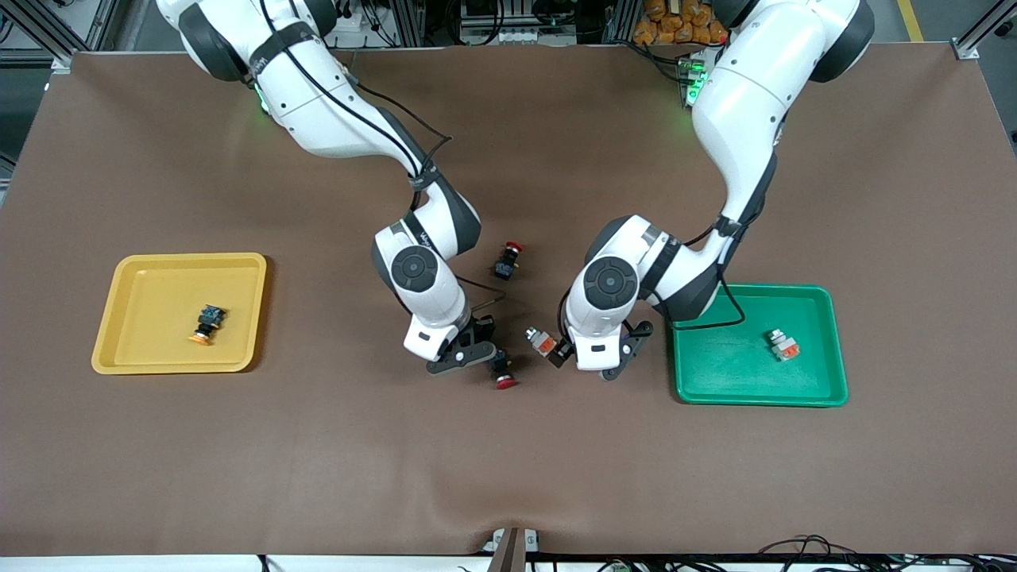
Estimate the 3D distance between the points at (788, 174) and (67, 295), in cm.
165.8
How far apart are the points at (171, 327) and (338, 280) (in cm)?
36.2
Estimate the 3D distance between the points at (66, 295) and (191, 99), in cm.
55.0
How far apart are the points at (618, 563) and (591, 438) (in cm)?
22.2
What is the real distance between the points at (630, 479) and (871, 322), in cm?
61.6
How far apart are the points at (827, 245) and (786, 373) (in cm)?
32.2
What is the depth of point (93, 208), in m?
1.21
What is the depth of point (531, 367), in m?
1.07
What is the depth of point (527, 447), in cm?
101.3
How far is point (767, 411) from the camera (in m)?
1.02
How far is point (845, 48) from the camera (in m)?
0.68
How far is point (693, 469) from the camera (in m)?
0.99
